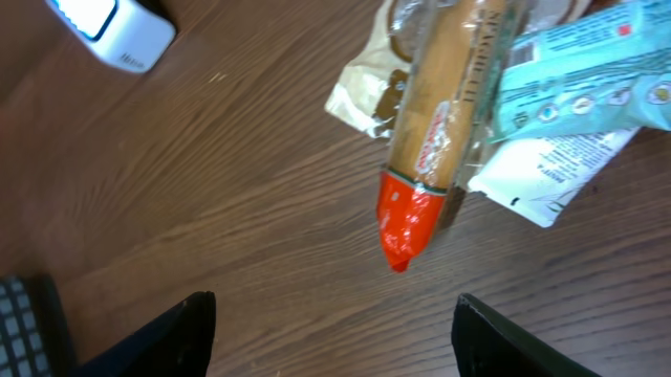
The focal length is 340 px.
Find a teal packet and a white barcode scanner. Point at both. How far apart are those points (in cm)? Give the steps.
Teal packet: at (585, 82), depth: about 20.7 cm
White barcode scanner: at (120, 26), depth: about 39.9 cm
Gap in the image plane: about 42.6 cm
Depth gap = 39.9 - 20.7 = 19.2 cm
Total distance = sqrt(gap in the image plane^2 + depth gap^2) = sqrt(42.6^2 + 19.2^2) = 46.7 cm
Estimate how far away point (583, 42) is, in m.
0.21
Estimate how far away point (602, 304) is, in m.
0.26
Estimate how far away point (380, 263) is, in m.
0.34
